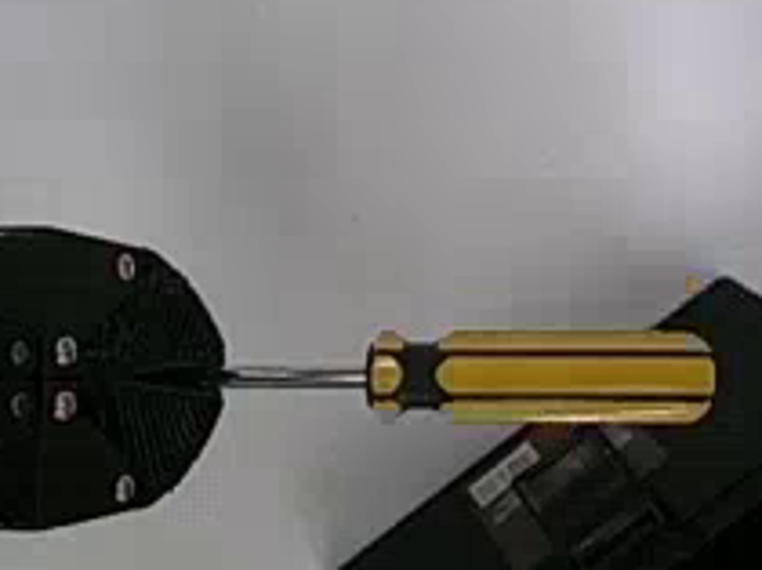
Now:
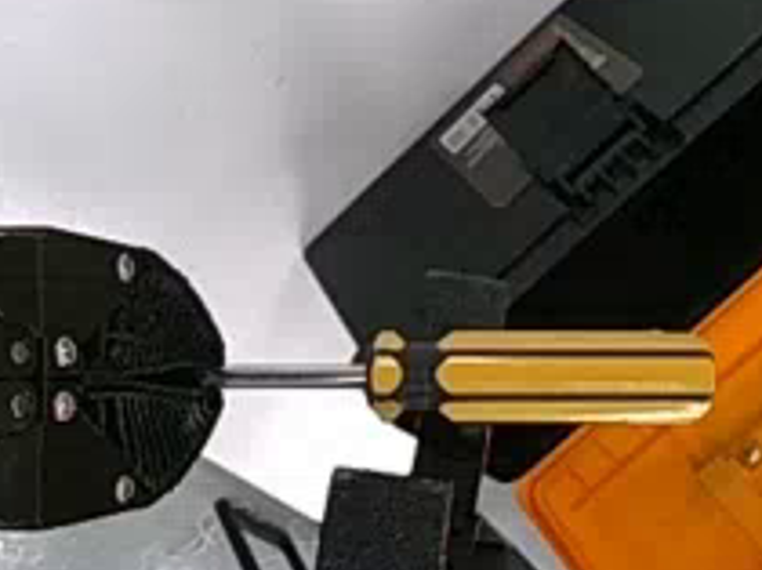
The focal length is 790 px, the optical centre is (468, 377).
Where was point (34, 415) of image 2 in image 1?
on the gripper
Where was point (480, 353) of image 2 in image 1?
moved
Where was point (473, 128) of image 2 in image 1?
[502, 484]
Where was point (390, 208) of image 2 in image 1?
[414, 551]
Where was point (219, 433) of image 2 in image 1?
out of view
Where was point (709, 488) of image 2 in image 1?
out of view
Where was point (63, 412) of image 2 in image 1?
on the gripper
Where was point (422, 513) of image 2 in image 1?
moved
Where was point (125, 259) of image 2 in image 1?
on the gripper
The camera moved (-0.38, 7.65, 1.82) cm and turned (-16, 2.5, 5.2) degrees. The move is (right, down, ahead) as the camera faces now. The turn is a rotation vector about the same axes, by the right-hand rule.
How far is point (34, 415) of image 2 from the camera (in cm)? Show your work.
Match in image 1: it moves with the camera, so can't triangulate
Depth: about 13.3 cm
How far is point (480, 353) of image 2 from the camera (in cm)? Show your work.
Match in image 1: it moved, so can't triangulate
Depth: about 17.4 cm
